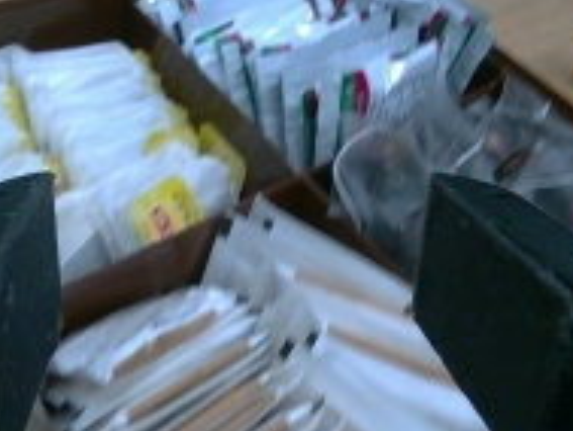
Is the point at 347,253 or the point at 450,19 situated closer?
the point at 347,253

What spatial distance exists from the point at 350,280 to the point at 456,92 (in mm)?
131

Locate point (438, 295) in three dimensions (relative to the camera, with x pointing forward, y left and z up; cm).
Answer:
(10.7, -2.3, -1.3)

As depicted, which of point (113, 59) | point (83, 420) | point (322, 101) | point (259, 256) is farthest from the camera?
point (113, 59)

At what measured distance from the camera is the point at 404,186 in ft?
0.776

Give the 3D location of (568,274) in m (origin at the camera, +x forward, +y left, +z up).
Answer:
(0.082, -0.033, -0.007)

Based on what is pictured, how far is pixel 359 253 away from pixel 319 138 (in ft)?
0.187

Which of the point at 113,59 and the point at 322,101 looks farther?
the point at 113,59

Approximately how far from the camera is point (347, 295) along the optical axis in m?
0.218

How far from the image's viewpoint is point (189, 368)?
7.44 inches

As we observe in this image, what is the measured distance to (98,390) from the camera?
176mm

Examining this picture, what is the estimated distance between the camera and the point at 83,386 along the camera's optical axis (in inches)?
6.93

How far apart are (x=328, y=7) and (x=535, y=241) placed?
0.251 m

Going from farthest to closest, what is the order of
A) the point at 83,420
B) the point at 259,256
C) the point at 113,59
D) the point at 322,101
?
1. the point at 113,59
2. the point at 322,101
3. the point at 259,256
4. the point at 83,420

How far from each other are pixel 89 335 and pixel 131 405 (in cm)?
3.0

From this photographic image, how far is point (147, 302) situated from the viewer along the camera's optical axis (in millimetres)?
218

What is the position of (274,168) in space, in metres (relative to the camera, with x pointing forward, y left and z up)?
(0.259, 0.006, 0.018)

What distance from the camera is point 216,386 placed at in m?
0.186

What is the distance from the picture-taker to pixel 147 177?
0.830 ft

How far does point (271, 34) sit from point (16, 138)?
0.392 feet

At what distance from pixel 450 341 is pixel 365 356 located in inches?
4.05

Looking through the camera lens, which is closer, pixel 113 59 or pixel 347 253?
pixel 347 253

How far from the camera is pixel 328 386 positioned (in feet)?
0.641
